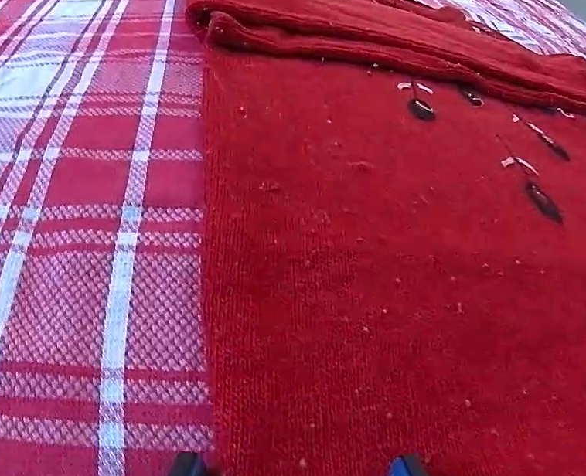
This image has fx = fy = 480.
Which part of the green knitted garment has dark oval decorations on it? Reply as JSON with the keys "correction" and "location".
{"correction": "The knitted garment is red, not green", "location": "The upper right of the visible part, near the folded section"}

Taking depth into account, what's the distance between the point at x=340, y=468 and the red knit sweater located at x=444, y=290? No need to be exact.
8 centimeters.

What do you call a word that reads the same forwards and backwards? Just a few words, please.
A palindrome

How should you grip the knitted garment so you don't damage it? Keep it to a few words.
Gently, without snagging the knit

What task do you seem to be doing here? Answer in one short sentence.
I seem to be folding or unfolding a piece of clothing laid on a patterned cloth.

